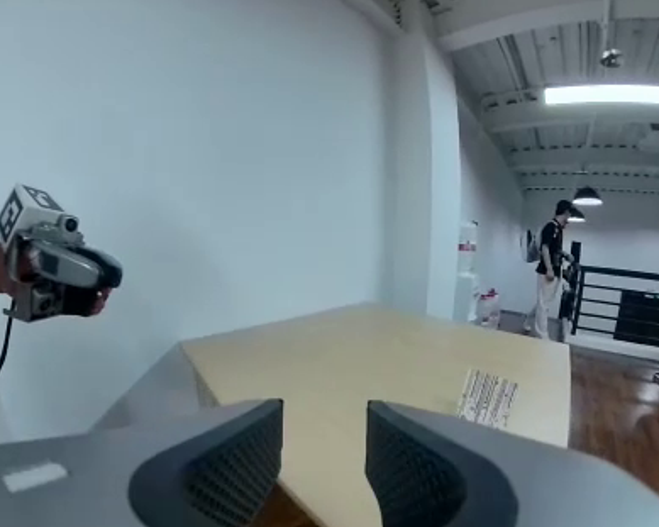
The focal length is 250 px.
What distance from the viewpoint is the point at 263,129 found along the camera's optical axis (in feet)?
3.198

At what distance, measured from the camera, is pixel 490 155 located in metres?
3.322

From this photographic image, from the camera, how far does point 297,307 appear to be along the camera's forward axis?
45.10 inches

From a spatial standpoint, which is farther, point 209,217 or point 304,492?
point 209,217

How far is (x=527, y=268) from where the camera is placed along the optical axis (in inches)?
174.57

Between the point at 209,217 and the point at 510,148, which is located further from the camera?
the point at 510,148

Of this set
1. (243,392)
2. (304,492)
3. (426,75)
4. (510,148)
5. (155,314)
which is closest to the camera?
(304,492)

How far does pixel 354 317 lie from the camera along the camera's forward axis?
1.147 m

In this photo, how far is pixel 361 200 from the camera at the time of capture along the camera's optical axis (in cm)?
140.4

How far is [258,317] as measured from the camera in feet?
3.310

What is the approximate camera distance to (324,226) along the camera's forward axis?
4.033 ft

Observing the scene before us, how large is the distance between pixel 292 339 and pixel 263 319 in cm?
22.1

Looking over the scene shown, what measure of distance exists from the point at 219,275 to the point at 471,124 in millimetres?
3390

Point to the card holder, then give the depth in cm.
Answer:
[497,392], 35.2 cm

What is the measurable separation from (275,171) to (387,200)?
798 mm

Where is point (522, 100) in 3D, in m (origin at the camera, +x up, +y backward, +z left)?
(2.110, -2.566, -2.474)

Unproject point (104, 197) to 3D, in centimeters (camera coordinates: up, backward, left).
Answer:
(21.1, -61.7, 68.2)

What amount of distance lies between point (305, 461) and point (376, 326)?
2.414ft
